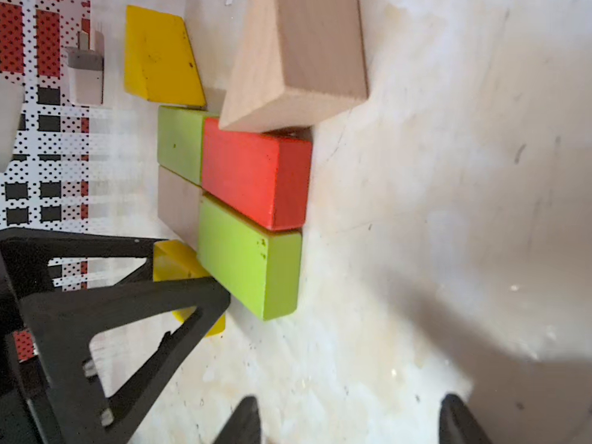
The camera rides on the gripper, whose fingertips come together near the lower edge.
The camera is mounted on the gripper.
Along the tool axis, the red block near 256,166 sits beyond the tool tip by 0.068 m.
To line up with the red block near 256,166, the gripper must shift left.
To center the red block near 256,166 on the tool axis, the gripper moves 0.029 m to the left and 0.033 m up.
